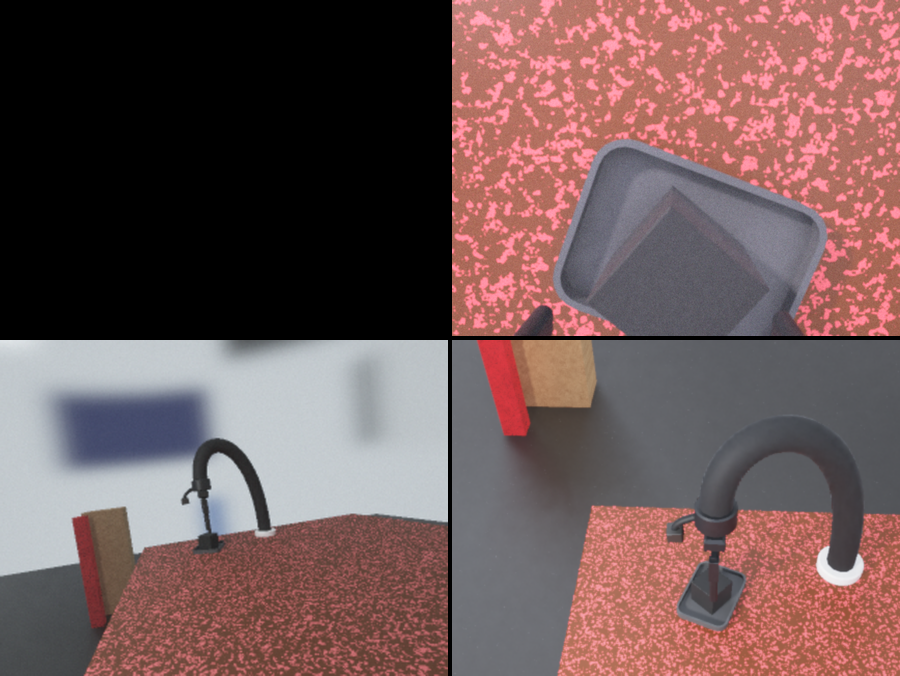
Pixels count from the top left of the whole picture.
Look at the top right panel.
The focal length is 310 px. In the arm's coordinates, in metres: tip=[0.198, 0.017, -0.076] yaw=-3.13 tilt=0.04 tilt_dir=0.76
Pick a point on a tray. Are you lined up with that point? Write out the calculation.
Tray: at (738, 212)
Going straight down, the gripper lands at: (664, 307)
Offset right in the picture ≈ 0.039 m
Offset up in the picture ≈ 0.030 m
Picture right, in the arm's axes = (cos(yaw), sin(yaw)) = (cos(-3.13), sin(-3.13)) = (-1.000, -0.012)
Picture up, in the arm's axes = (-sin(yaw), cos(yaw)) = (0.012, -1.000)
Move = offset right × picture right + offset up × picture up = 0.039 × (-1.000, -0.012) + 0.030 × (0.012, -1.000) = (-0.039, -0.030) m
Target = tip + move = (0.198, 0.017) + (-0.039, -0.030) = (0.159, -0.013) m
Distance to move = √((-0.039)² + (-0.030)²) = 0.049 m
Lined up (within 0.02 m)? 0.049 ≥ 0.02, so no
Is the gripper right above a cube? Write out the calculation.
Cube: at (677, 276)
Going straight down, the gripper lands at: (664, 307)
Offset right in the picture ≈ 0.004 m
Offset up in the picture ≈ 0.015 m
Picture right, in the arm's axes = (cos(yaw), sin(yaw)) = (cos(-3.13), sin(-3.13)) = (-1.000, -0.012)
Picture up, in the arm's axes = (-sin(yaw), cos(yaw)) = (0.012, -1.000)
Move = offset right × picture right + offset up × picture up = 0.004 × (-1.000, -0.012) + 0.015 × (0.012, -1.000) = (-0.004, -0.015) m
Target = tip + move = (0.198, 0.017) + (-0.004, -0.015) = (0.194, 0.002) m
Distance to move = √((-0.004)² + (-0.015)²) = 0.016 m
Lined up (within 0.02 m)? 0.016 < 0.02, so yes
